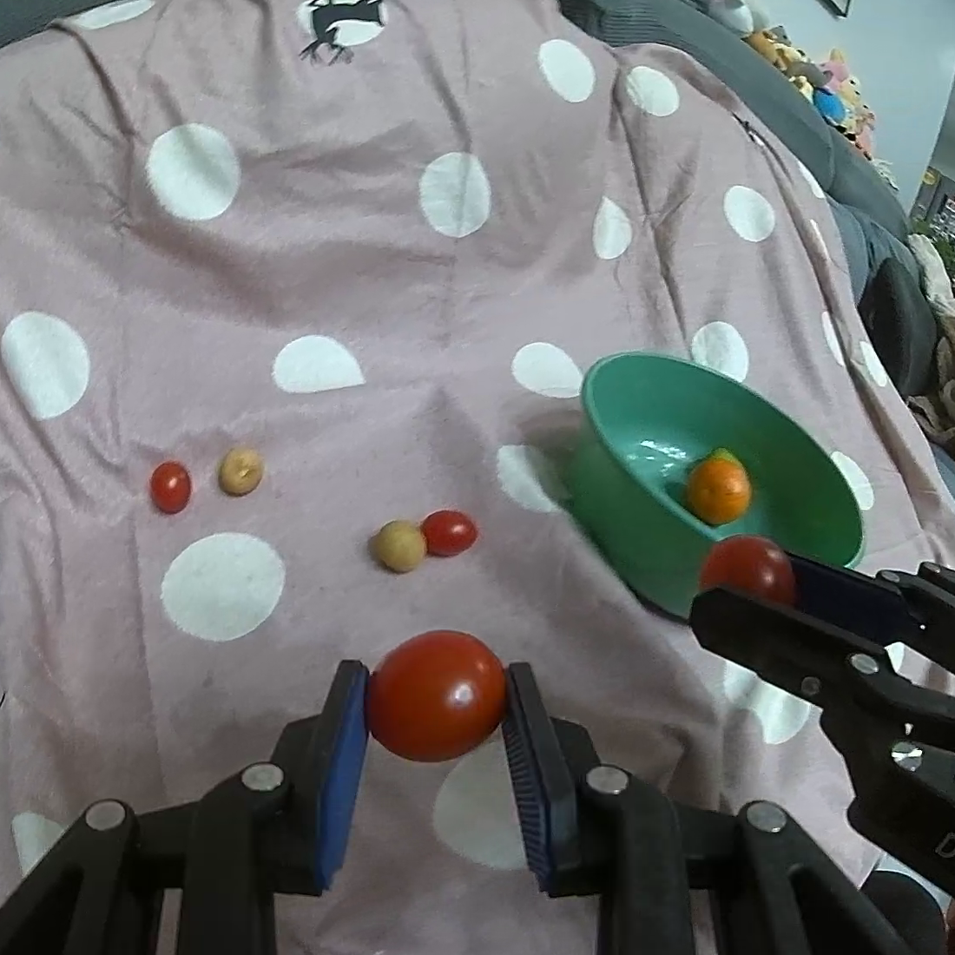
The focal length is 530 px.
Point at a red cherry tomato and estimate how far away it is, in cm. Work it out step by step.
Pixel: (437, 695)
Opposite edges: (367, 696), (504, 696)
Size in pixels = 504 - 367 = 137 px
Actual size ≈ 2.9 cm
Depth = focal length * actual size / size in pixels = 530 * 2.9 / 137 = 11.2 cm
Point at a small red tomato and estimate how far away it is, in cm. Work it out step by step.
Pixel: (451, 530)
Opposite edges: (425, 538), (475, 525)
Size in pixels = sqrt((475 - 425)^2 + (538 - 525)^2) = 52 px
Actual size ≈ 2.8 cm
Depth = focal length * actual size / size in pixels = 530 * 2.8 / 52 = 28.5 cm
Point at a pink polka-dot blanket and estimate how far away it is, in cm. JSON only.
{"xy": [355, 245], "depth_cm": 33.9}
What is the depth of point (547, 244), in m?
0.43
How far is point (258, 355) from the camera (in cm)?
34.4
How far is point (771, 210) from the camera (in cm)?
43.3
